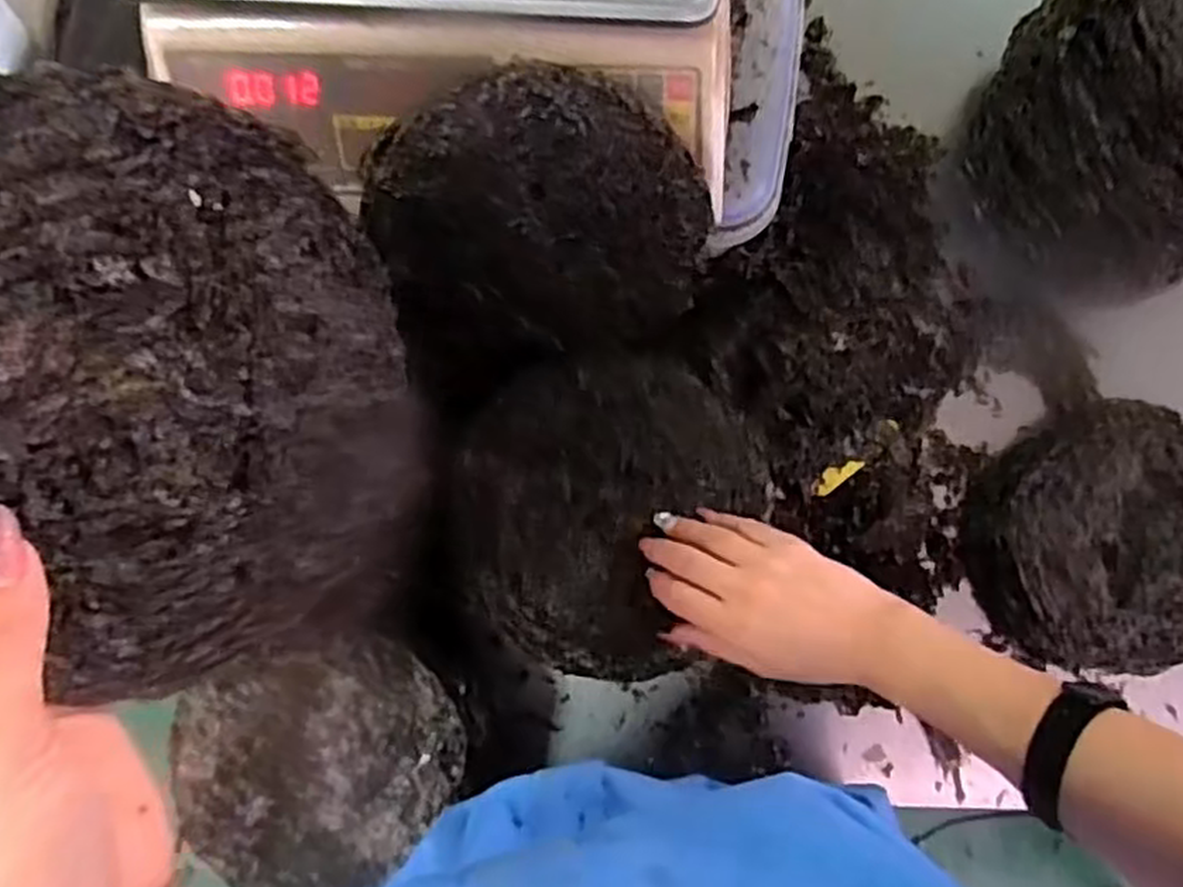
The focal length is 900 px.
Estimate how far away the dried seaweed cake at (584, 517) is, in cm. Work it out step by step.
Opposite edges: (620, 350), (618, 683)
Physical size ≈ 21.7 cm
Size in the image = √((620 - 618)² + (683 - 350)²) = 333 px
Depth = focal length × physical size / size in the image = 900 × 21.7 / 333 = 58.6 cm
